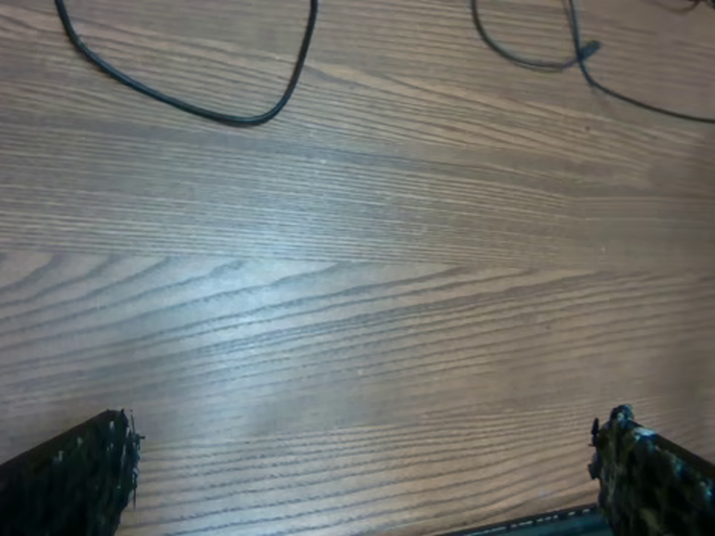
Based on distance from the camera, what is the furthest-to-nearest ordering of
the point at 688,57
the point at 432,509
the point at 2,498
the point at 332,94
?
the point at 688,57 > the point at 332,94 > the point at 432,509 > the point at 2,498

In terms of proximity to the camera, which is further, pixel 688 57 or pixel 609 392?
pixel 688 57

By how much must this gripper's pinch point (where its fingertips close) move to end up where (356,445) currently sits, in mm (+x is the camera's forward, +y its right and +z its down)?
(254, -2, 95)

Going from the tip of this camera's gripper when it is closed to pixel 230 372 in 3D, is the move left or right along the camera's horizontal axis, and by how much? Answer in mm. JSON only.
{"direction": "left", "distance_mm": 87}

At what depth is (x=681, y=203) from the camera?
513 millimetres

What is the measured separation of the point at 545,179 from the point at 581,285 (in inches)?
4.13

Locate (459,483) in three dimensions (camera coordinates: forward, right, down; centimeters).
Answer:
(37.2, 8.0, 16.7)

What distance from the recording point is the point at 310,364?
0.35m

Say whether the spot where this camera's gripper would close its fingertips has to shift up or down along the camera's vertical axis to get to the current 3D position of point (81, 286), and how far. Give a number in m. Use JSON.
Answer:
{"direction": "up", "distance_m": 0.022}

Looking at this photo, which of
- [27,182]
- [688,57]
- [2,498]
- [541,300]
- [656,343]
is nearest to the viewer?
[2,498]

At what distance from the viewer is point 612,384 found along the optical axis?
0.44 m

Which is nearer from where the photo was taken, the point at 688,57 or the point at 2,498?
the point at 2,498

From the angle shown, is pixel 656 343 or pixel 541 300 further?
pixel 656 343

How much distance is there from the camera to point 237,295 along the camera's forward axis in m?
0.34

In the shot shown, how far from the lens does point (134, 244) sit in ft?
1.05

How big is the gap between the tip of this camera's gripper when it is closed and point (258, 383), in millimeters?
252

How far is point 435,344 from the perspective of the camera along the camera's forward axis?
384mm

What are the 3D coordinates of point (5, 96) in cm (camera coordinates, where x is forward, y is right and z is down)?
(30.8, -22.1, -10.8)

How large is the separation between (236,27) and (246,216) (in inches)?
5.81

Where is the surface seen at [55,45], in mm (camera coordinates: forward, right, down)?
(322, -199, -147)

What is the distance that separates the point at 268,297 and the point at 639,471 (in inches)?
11.27

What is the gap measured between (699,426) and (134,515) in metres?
0.51

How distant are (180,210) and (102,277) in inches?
2.58

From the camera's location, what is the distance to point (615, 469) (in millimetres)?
90

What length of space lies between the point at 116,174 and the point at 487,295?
0.968 ft

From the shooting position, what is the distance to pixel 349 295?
0.37 m

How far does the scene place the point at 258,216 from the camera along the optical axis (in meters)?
0.35
